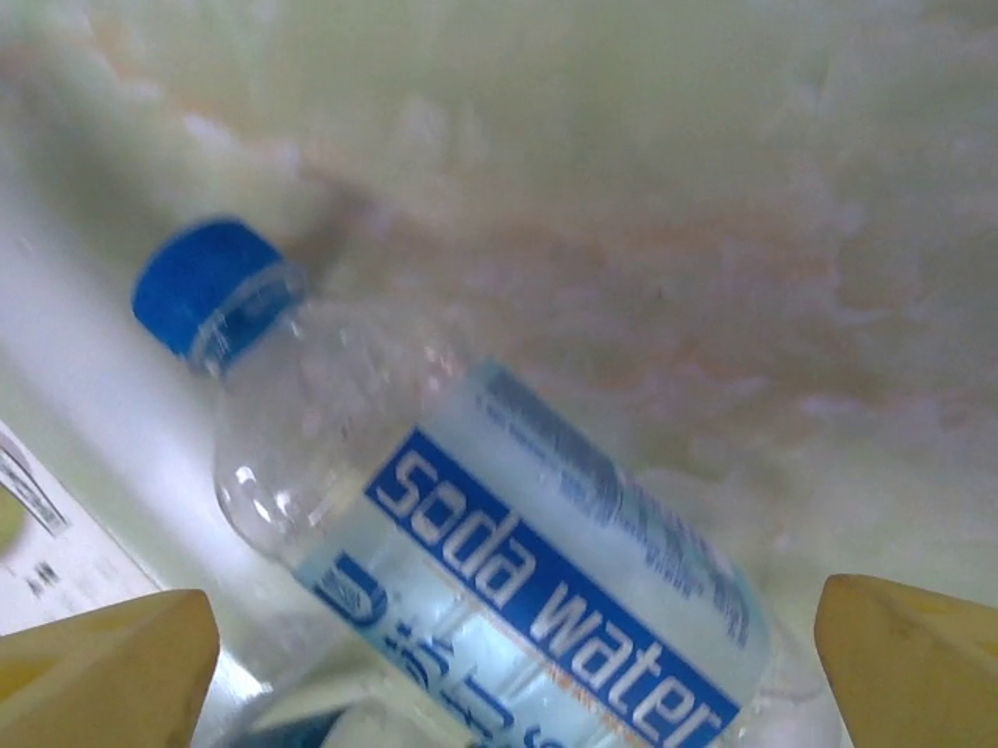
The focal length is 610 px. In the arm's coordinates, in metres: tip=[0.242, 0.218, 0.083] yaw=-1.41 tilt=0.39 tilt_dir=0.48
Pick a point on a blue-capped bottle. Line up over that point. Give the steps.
Blue-capped bottle: pixel (541, 596)
Going straight down, the gripper lands at: (525, 575)
Gap right in the image ≈ 0.003 m
Gap up in the image ≈ -0.004 m
Image right, in the arm's axes = (cos(yaw), sin(yaw)) = (cos(-1.41), sin(-1.41)) = (0.160, -0.987)
Image up, in the arm's axes = (-sin(yaw), cos(yaw)) = (0.987, 0.160)
Move = gap right × image right + gap up × image up = 0.003 × (0.160, -0.987) + (-0.004) × (0.987, 0.160) = (-0.003, -0.004) m
New position = tip + move = (0.242, 0.218) + (-0.003, -0.004) = (0.239, 0.214) m
Distance to move = √((-0.003)² + (-0.004)²) = 0.005 m
Already lined up (within 0.02 m)? 0.005 < 0.02, so yes
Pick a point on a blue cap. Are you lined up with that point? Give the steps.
Blue cap: pixel (198, 268)
Going straight down, the gripper lands at: (525, 575)
Gap right in the image ≈ -0.066 m
Gap up in the image ≈ 0.058 m
Image right, in the arm's axes = (cos(yaw), sin(yaw)) = (cos(-1.41), sin(-1.41)) = (0.160, -0.987)
Image up, in the arm's axes = (-sin(yaw), cos(yaw)) = (0.987, 0.160)
Move = gap right × image right + gap up × image up = -0.066 × (0.160, -0.987) + 0.058 × (0.987, 0.160) = (0.047, 0.074) m
New position = tip + move = (0.242, 0.218) + (0.047, 0.074) = (0.289, 0.292) m
Distance to move = √(0.047² + 0.074²) = 0.088 m
Lined up (within 0.02 m)? 0.088 ≥ 0.02, so no
